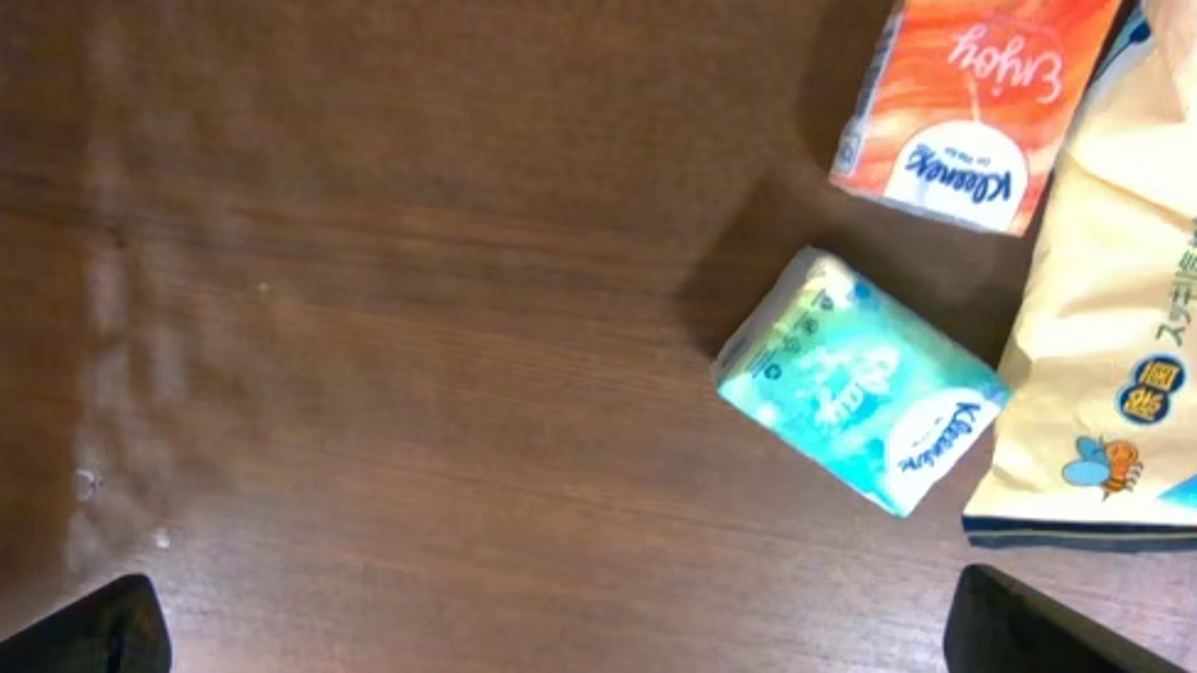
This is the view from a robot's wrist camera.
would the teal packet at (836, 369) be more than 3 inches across No.
